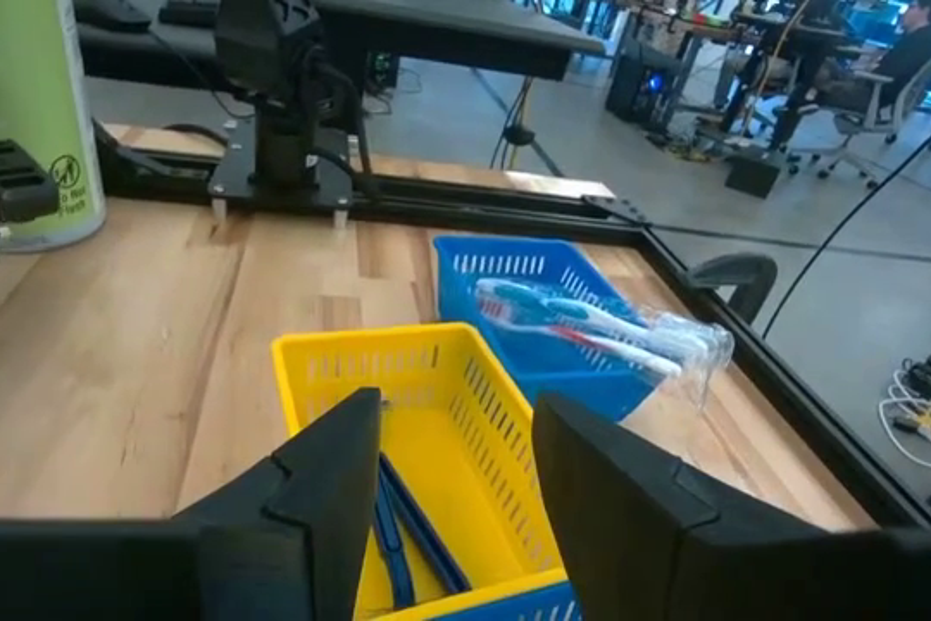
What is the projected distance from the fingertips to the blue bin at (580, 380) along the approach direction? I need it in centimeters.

Approx. 17.4 cm.

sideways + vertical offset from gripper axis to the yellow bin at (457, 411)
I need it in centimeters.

Right by 1.3 cm and down by 10.9 cm.

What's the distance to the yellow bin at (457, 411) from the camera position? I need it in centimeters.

Approx. 31.8 cm.

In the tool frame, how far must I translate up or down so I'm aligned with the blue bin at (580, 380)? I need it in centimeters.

Down by 8.4 cm.

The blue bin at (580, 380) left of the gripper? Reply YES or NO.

NO.

